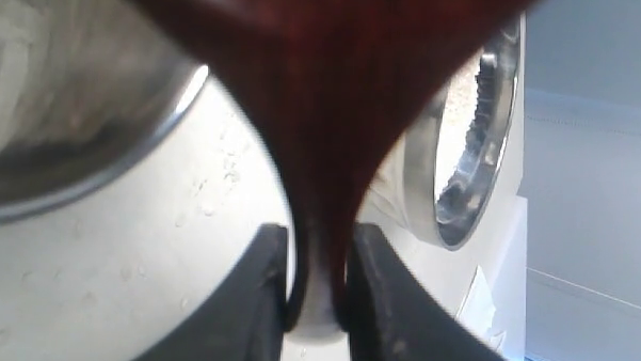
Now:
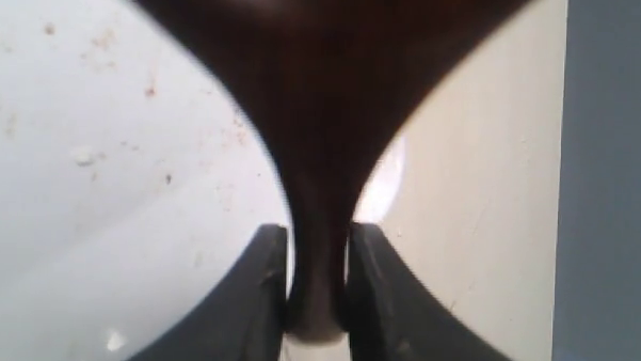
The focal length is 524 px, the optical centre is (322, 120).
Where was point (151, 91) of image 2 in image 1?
out of view
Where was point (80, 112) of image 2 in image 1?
out of view
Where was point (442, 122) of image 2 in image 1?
out of view
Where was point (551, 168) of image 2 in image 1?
out of view
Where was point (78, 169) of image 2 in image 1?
out of view
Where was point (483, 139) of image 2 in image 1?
out of view
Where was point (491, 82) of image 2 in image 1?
out of view
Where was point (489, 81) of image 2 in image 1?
out of view
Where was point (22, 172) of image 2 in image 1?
out of view
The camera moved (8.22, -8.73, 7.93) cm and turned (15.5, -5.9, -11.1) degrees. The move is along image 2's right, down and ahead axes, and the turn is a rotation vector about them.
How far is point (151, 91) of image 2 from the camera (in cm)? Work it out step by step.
Match in image 1: out of view, so can't triangulate
Depth ≈ 14.5 cm
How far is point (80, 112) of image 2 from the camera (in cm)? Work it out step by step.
Match in image 1: out of view, so can't triangulate
Depth ≈ 13.2 cm
